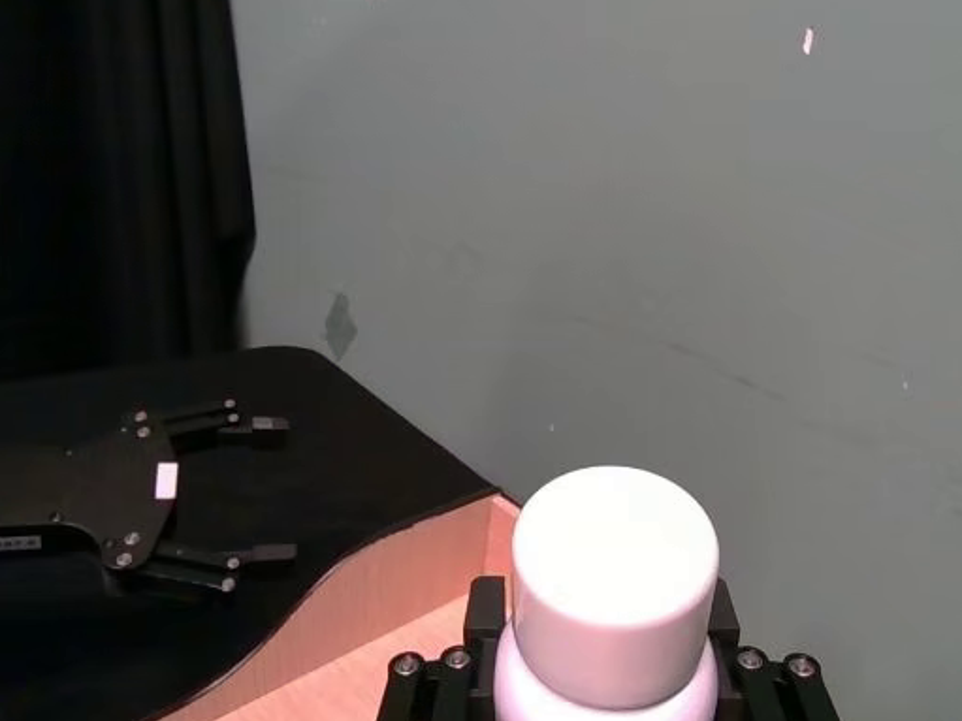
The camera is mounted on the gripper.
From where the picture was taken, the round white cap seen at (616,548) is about 122 millimeters away.
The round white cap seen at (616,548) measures 31 millimeters across.
